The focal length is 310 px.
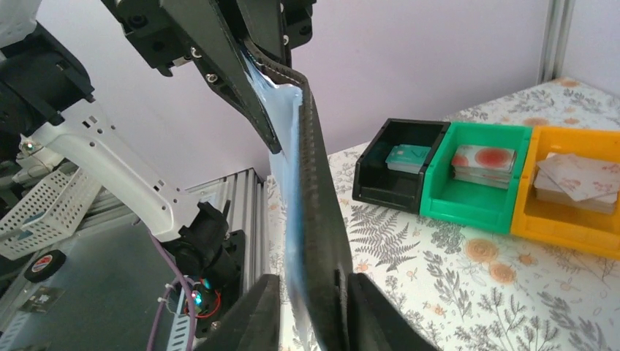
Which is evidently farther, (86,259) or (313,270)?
(86,259)

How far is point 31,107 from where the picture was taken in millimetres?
312

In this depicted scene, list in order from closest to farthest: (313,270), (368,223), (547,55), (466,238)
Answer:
(313,270) < (466,238) < (368,223) < (547,55)

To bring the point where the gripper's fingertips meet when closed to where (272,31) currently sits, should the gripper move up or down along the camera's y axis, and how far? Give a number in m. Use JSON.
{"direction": "up", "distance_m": 0.097}

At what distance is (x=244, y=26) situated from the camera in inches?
5.48

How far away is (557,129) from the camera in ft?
1.508

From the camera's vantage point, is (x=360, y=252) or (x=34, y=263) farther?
(x=34, y=263)

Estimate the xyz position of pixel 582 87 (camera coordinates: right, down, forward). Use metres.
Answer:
(0.555, -0.186, 0.636)

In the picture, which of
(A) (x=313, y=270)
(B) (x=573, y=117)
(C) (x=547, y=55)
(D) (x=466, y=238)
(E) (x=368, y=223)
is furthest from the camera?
(C) (x=547, y=55)

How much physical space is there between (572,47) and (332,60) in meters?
0.500

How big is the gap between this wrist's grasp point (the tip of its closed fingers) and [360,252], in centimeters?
41.8

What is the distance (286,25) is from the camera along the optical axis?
0.182 m

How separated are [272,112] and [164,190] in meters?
0.338

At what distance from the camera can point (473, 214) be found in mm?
440

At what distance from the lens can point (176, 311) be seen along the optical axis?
0.512 m

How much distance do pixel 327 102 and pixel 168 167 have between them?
0.407 m

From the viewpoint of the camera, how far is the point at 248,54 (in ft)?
0.429

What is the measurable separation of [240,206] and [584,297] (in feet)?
1.871

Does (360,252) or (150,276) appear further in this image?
(150,276)

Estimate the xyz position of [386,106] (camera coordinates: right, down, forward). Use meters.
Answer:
(0.173, -0.165, 0.721)

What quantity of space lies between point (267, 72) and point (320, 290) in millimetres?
82

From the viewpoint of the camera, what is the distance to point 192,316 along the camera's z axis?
47.1cm

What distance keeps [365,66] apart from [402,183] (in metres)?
0.262

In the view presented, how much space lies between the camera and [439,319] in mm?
386

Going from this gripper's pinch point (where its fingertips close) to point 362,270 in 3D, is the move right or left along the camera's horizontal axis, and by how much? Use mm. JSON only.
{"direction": "right", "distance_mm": 75}

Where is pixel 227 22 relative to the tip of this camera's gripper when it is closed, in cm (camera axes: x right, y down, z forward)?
(-4.0, -10.4, 4.6)

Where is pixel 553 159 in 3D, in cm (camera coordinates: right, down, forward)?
(36.0, -2.8, 46.3)
